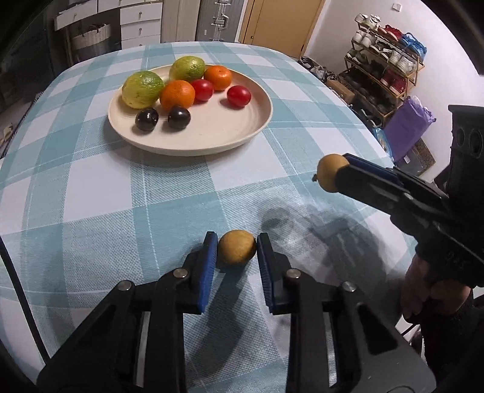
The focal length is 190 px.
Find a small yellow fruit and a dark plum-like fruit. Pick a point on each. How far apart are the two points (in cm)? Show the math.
Small yellow fruit: pixel (237, 243), depth ≈ 11.7 cm
Dark plum-like fruit: pixel (147, 119), depth ≈ 16.3 cm
Offset in the image plane ≈ 14.0 cm
Depth offset = 16.3 − 11.7 = 4.6 cm
Total distance = √(offset in the image plane² + depth offset²) = √(14.0² + 4.6²) = 14.7 cm
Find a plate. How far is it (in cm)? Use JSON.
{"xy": [219, 127], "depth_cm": 20.1}
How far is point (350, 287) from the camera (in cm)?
6.3
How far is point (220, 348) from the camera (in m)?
0.095
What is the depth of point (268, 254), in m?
0.100
